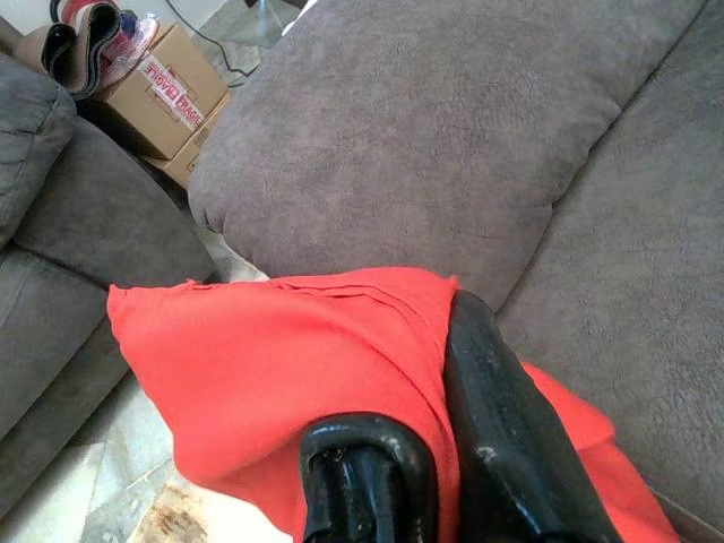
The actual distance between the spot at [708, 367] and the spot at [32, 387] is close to 39.0 in.
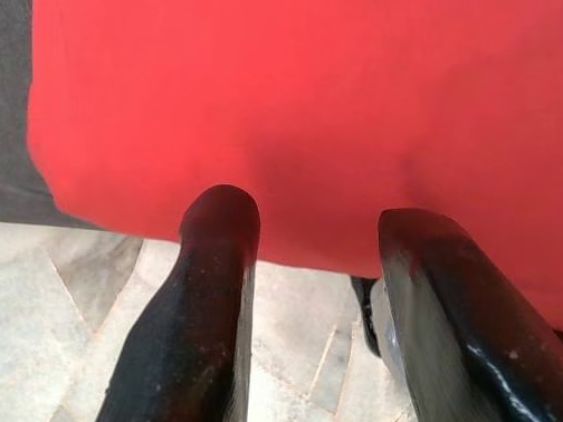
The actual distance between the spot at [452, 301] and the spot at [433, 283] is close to 0.2 in.
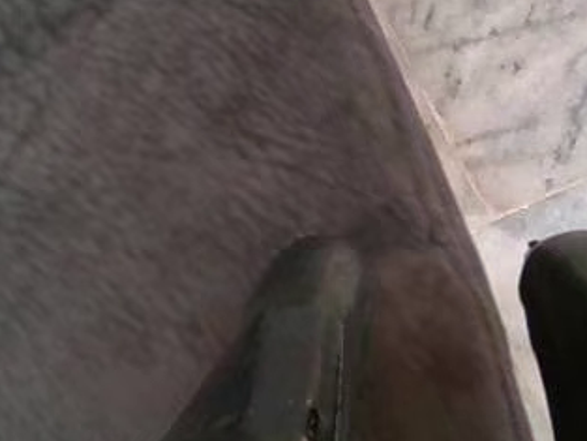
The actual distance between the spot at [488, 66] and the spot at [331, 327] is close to 23.2 in.
